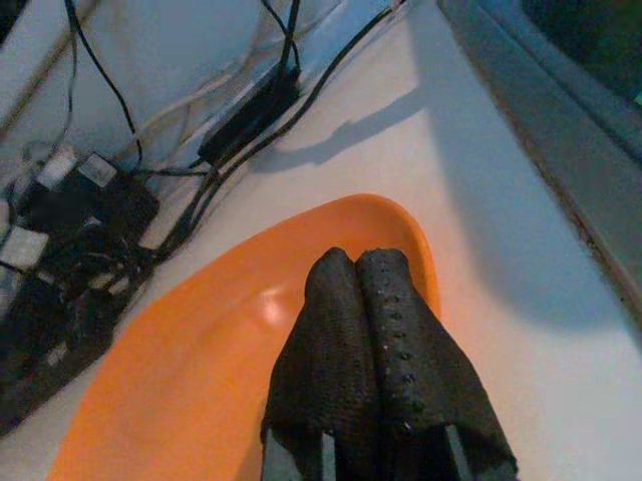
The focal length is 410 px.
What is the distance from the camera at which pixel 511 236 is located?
0.14 meters

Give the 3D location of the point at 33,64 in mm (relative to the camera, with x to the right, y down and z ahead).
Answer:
(-311, -197, 434)

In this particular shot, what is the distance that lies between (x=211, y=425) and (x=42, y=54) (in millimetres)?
445

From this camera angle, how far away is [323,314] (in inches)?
2.75

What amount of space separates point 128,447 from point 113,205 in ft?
1.13

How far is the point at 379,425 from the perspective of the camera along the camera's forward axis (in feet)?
0.19

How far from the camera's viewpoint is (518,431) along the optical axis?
0.10 m

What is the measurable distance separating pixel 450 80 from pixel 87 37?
1.260 ft

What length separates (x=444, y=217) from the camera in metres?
0.17

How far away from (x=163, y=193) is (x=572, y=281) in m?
0.50

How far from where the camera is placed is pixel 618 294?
0.10 m

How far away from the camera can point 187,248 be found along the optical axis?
364 millimetres

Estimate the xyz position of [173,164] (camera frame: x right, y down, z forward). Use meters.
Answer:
(-0.189, -0.103, 0.512)

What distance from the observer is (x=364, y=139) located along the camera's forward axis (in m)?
0.26

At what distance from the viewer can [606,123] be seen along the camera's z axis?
13.9cm

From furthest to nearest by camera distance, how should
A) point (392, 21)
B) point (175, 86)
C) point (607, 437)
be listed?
point (175, 86), point (392, 21), point (607, 437)

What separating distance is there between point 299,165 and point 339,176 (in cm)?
6.2

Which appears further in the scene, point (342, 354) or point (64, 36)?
point (64, 36)

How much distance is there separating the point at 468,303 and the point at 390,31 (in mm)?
297

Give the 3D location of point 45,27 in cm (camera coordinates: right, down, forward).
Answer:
(-27.7, -22.0, 40.4)

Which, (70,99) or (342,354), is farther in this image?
(70,99)

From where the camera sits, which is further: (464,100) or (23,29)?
(23,29)

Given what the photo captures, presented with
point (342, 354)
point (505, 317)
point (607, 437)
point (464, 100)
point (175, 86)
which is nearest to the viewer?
point (342, 354)
